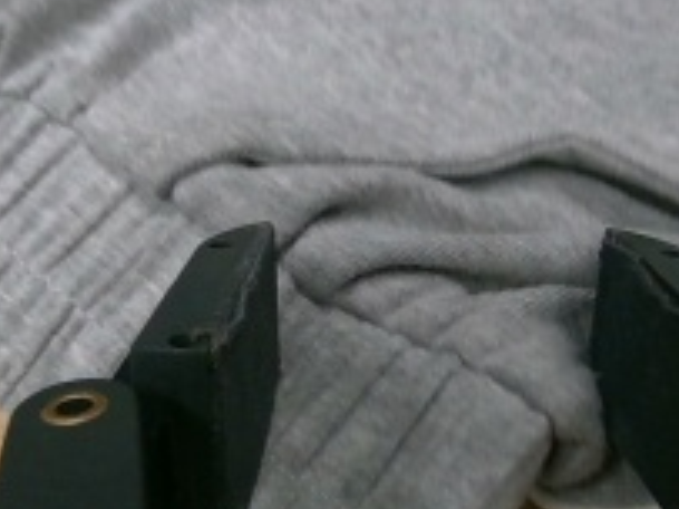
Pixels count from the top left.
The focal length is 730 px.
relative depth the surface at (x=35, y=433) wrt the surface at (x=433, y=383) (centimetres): -3
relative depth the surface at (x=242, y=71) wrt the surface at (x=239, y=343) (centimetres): 6
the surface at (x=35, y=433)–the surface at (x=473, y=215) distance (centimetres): 7
